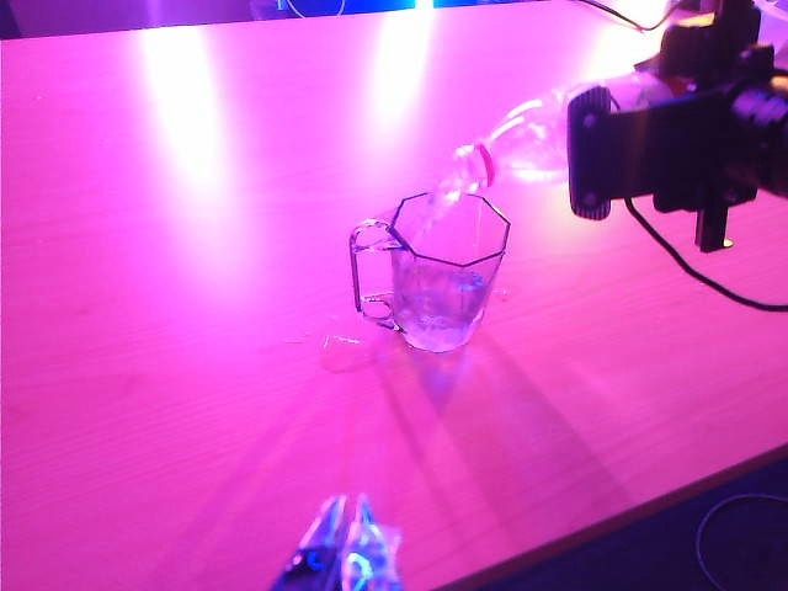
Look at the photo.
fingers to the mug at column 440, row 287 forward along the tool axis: 26 centimetres
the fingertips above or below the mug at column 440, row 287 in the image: below
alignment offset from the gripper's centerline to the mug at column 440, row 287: 3 centimetres right; 9 centimetres down
